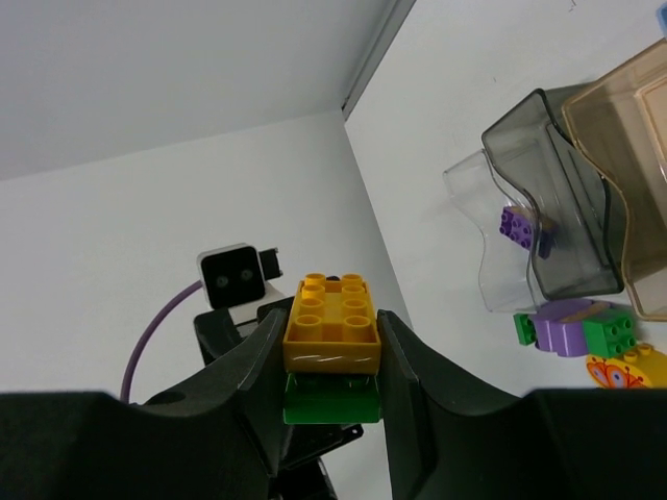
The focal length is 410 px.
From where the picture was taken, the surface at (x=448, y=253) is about 0.61 metres away.
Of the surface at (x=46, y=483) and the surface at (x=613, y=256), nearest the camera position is the surface at (x=46, y=483).
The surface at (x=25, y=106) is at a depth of 0.58 metres.
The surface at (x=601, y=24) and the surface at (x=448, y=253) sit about 0.35 metres from each other.
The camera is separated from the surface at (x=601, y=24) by 0.31 metres.
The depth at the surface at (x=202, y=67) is 0.61 metres.
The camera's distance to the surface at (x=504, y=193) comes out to 0.44 metres.
